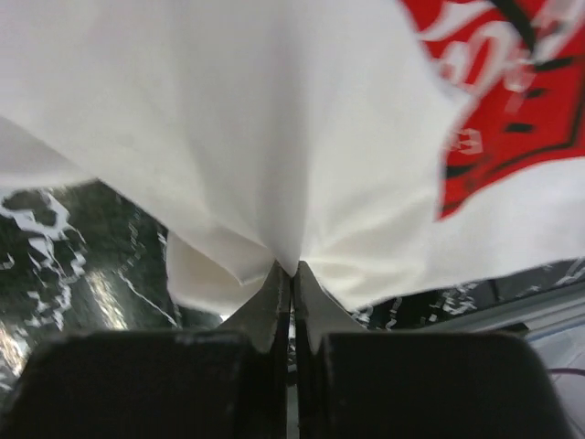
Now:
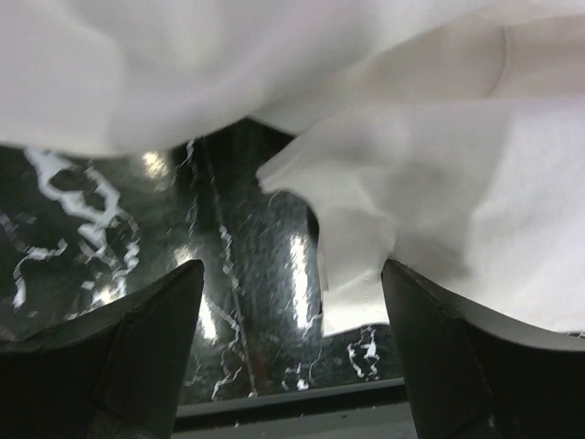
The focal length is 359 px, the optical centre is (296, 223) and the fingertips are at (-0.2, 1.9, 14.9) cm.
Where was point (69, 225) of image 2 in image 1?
[20, 239]
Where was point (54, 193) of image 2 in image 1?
[7, 212]
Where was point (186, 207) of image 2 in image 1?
[129, 220]
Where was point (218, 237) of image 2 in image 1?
[156, 242]
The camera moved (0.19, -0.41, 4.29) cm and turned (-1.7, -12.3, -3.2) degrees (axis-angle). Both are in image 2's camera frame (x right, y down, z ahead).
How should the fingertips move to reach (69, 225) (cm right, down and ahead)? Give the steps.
In image 1: (20, 239)
Lens distortion: small
Without the rotation = (20, 239) rotated by (1.7, 12.3, 3.2) degrees = (127, 215)
Shift in x = 127 - 69 = 58 px
Pixels from centre = 127 - 296 = -169 px
Depth = (focal length * move right - pixels from centre * move ahead) / shift = (359 * 0.19 - (-169) * 4.29) / 58 = (68.21 - (-725.01)) / 58 = 793.22 / 58 = 13.7 cm
Right of the camera = (x - centre x) * depth / focal length = (69 - 296) * 13.7 / 359 = -8.7 cm
Down from the camera = (y - centre y) * depth / focal length = (225 - 223) * 13.7 / 359 = 0.1 cm
From the fingertips = (right, down, depth) - fingertips = (-8.7, 0.1, 13.7) - (-0.2, 1.9, 14.9) = (-8.5, -1.8, -1.2) cm
Would closing now pinch that exact spot? no
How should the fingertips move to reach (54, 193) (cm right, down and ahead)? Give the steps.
In image 1: (7, 212)
Lens distortion: small
Without the rotation = (7, 212) rotated by (1.7, 12.3, 3.2) degrees = (117, 191)
Shift in x = 117 - 54 = 63 px
Pixels from centre = 117 - 296 = -179 px
Depth = (focal length * move right - pixels from centre * move ahead) / shift = (359 * 0.19 - (-179) * 4.29) / 63 = (68.21 - (-767.91)) / 63 = 836.12 / 63 = 13.3 cm
Right of the camera = (x - centre x) * depth / focal length = (54 - 296) * 13.3 / 359 = -9.0 cm
Down from the camera = (y - centre y) * depth / focal length = (193 - 223) * 13.3 / 359 = -1.1 cm
From the fingertips = (right, down, depth) - fingertips = (-9.0, -1.1, 13.3) - (-0.2, 1.9, 14.9) = (-8.8, -3.0, -1.6) cm
Would closing now pinch that exact spot? no
